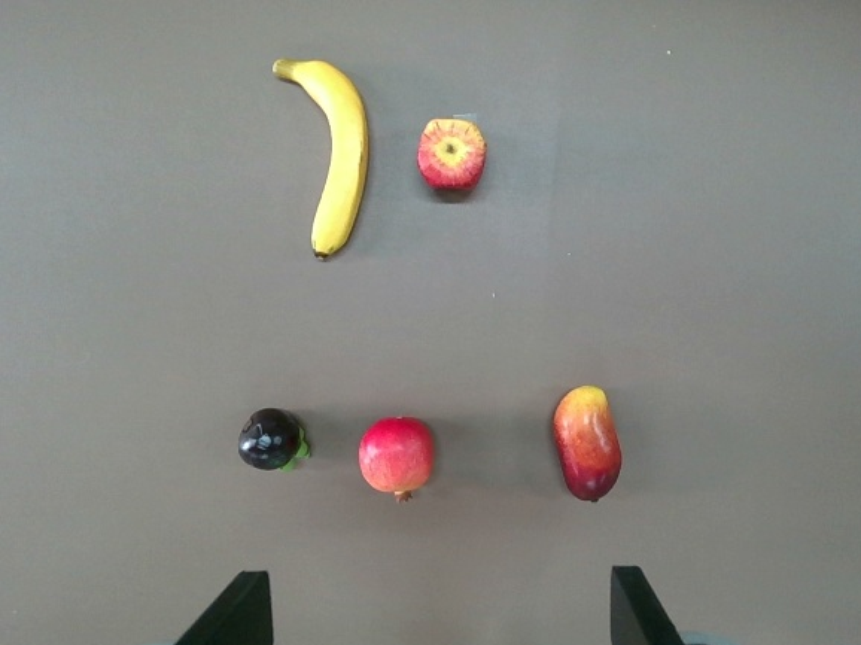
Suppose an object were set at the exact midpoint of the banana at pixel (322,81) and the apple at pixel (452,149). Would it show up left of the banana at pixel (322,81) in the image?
no

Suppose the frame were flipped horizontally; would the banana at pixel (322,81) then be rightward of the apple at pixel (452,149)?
yes

